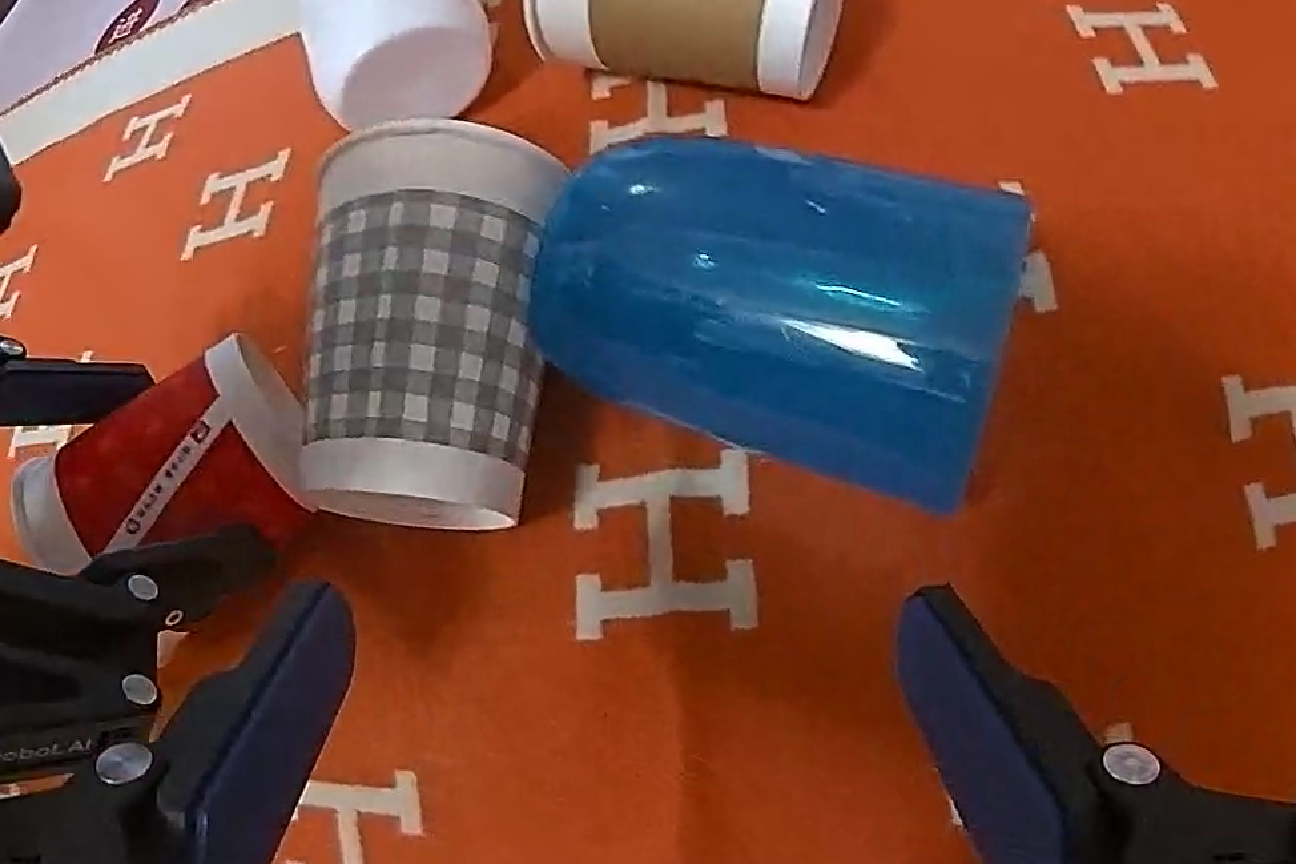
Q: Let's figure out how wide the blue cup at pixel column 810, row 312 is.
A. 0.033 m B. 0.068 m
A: B.
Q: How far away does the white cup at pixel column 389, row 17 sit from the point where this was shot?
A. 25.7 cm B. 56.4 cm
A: A.
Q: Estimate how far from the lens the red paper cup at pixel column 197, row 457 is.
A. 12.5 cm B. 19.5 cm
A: B.
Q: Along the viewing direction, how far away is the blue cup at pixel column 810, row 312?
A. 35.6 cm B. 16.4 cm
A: B.
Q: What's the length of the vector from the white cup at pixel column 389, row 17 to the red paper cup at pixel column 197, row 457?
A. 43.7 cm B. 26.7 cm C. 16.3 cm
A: C.
